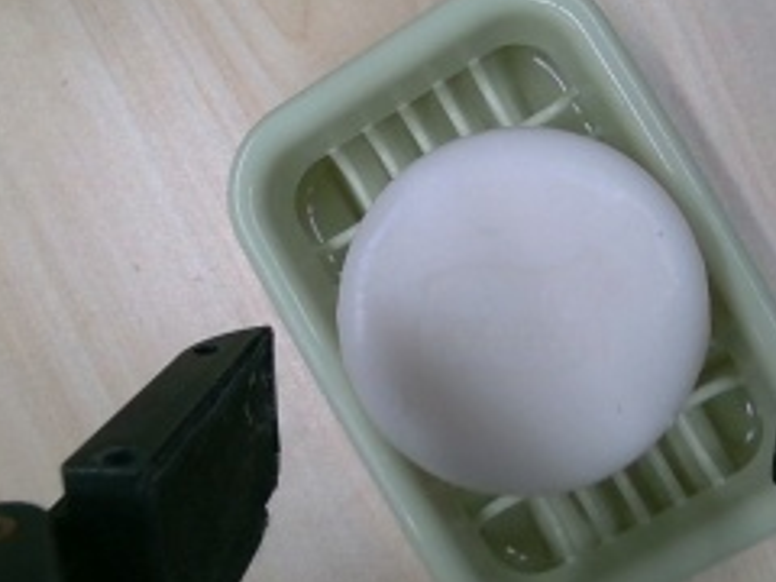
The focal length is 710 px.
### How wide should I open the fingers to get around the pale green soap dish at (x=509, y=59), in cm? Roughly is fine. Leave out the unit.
8

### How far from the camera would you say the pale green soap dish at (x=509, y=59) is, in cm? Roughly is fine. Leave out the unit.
14

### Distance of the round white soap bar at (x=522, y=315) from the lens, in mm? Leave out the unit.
118

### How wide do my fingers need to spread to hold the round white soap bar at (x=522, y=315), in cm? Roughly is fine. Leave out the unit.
6

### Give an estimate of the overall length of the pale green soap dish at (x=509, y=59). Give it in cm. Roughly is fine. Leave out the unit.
12

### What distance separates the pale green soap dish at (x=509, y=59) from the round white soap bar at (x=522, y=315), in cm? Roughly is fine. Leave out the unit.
6

